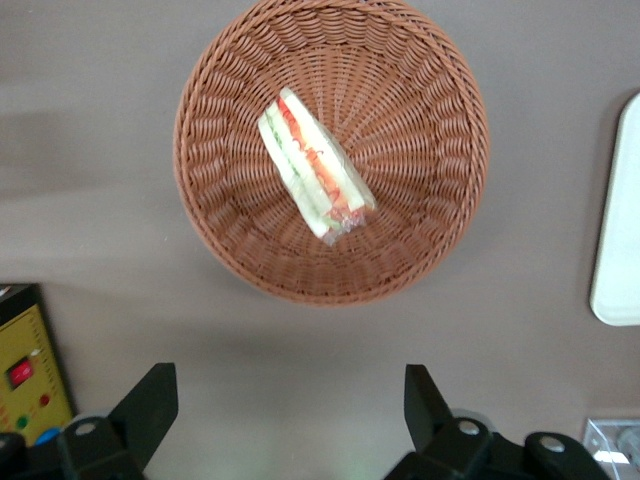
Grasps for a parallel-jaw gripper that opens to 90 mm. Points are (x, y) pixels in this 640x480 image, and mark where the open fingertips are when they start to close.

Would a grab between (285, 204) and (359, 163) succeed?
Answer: Yes

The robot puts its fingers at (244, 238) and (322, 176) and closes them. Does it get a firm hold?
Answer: No

